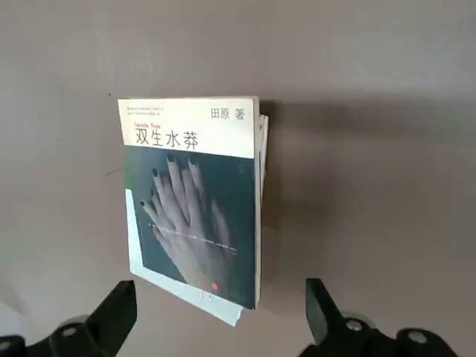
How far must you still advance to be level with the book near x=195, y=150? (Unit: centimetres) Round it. 13cm.
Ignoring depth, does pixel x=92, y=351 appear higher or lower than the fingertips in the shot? Lower.
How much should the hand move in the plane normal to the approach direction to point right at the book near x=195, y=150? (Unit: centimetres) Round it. Left 3cm and up 7cm.
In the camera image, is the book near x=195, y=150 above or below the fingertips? Above.
